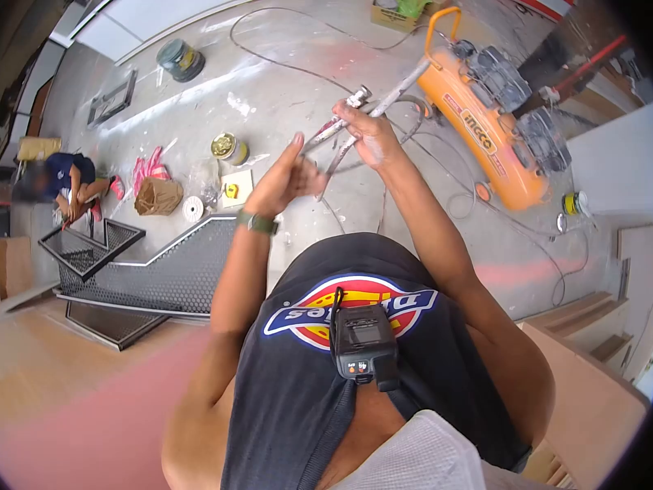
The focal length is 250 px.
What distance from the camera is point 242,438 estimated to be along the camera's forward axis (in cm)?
15.3

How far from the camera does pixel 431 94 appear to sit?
3.772ft

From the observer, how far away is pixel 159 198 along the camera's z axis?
4.206 ft

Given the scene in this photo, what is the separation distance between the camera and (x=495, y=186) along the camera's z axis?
1181 millimetres

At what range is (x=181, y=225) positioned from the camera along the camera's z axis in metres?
1.475

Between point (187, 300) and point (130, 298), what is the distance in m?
0.459

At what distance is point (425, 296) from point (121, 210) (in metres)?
2.207

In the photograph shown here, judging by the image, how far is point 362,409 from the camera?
0.172 metres

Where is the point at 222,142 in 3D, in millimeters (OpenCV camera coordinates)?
(-586, -592, 1260)

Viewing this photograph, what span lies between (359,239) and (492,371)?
0.979ft

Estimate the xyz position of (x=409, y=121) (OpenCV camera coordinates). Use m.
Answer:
(0.554, -0.794, 1.420)

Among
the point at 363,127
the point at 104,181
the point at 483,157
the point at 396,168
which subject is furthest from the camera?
the point at 104,181

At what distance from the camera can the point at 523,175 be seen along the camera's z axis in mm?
977

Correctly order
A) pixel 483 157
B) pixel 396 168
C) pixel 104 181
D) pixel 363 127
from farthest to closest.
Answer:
pixel 104 181, pixel 483 157, pixel 396 168, pixel 363 127

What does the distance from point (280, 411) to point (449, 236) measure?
34.7 cm

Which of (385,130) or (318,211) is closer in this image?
(385,130)

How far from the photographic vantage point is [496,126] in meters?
0.919

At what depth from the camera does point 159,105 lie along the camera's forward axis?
4.790 ft

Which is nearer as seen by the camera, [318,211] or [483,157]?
[483,157]

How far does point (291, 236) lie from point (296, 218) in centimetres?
11.6

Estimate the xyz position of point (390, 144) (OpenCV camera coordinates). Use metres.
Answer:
(0.098, -0.149, 0.347)

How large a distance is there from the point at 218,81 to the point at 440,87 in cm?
151.3
